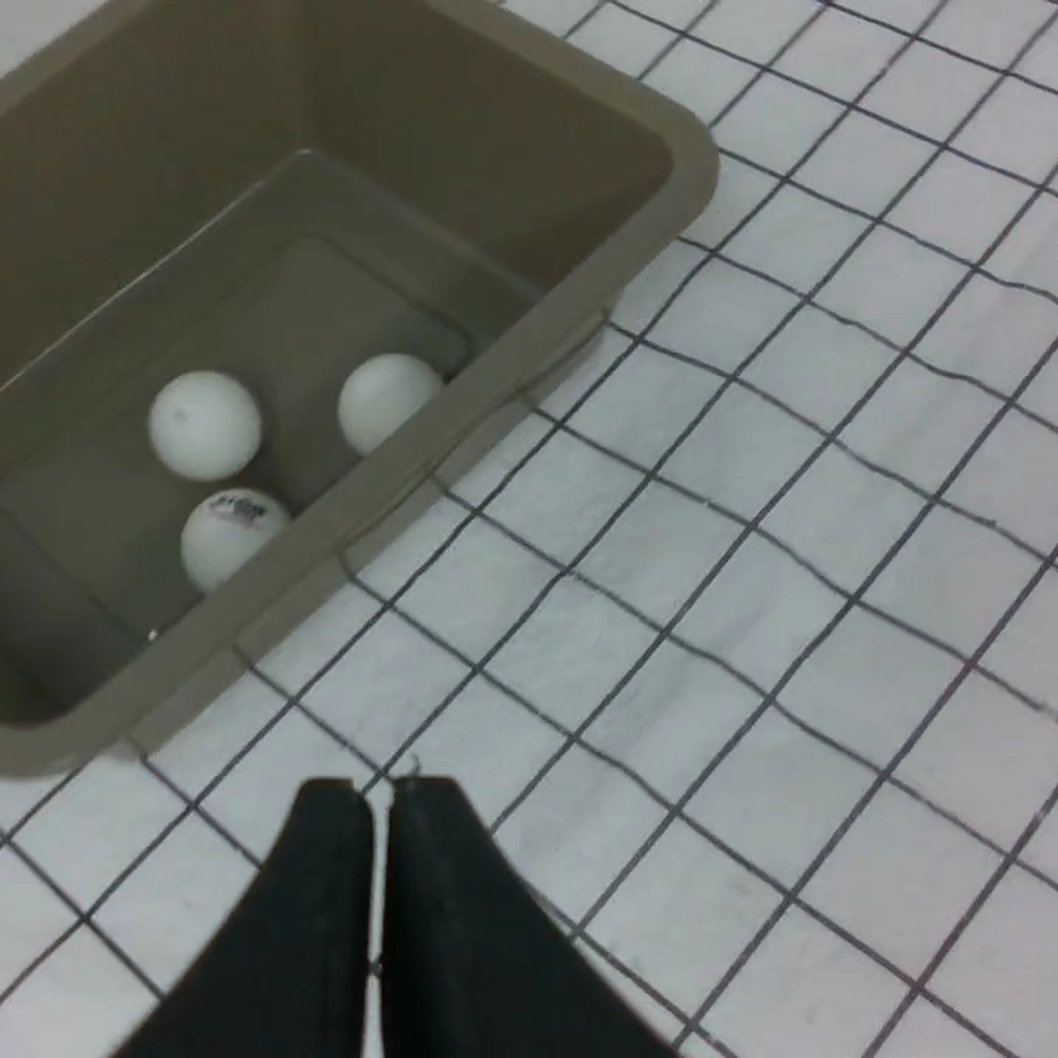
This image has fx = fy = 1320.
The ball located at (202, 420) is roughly 41 mm across.
